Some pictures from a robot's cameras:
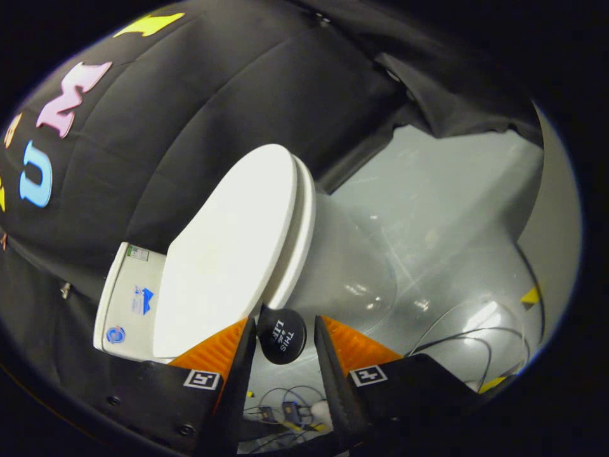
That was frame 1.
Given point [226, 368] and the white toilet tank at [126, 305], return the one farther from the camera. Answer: white toilet tank at [126, 305]
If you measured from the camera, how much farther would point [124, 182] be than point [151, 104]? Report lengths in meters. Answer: 0.136
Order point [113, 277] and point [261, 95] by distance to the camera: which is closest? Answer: point [113, 277]
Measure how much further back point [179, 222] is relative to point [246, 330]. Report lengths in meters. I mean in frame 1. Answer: 0.628
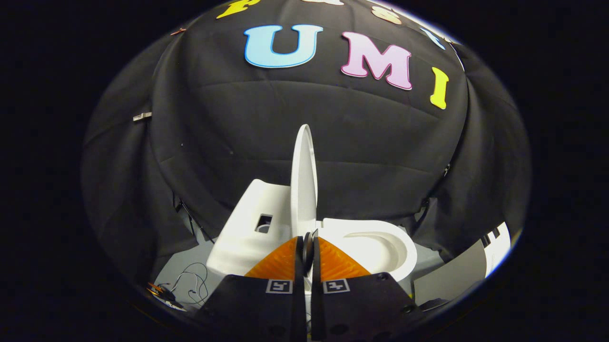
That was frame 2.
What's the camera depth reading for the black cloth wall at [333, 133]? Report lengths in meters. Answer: 0.698
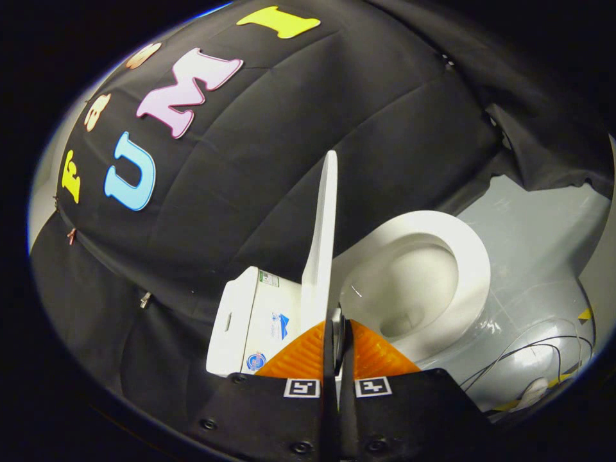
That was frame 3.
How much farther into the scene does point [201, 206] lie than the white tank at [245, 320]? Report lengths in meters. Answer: 0.304
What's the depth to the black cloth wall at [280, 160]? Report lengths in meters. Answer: 0.690
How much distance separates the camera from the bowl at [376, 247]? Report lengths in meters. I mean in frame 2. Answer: 0.610
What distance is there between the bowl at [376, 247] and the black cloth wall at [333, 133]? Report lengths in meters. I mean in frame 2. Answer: 0.672
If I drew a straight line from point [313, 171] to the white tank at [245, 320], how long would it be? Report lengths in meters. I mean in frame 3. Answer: 0.594
